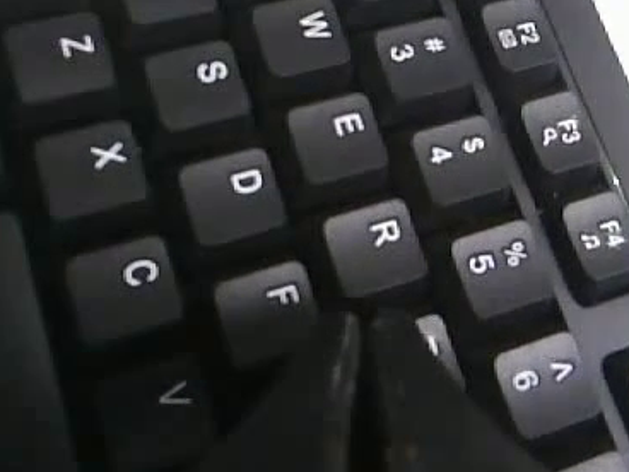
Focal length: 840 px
The camera sees the keyboard at (147, 96) at a depth of 5 inches.
A string stretched from point (351, 79) to point (414, 349) would measure 2 inches.
The vector from the keyboard at (147, 96) to point (371, 466) has a length of 3 inches.
In this image, the depth of point (482, 192) is roughly 5 inches.
Along the camera's viewing axis, point (371, 466) is 4 inches out.
In this photo, of point (414, 349) and point (619, 269), the one closer to the camera is point (414, 349).
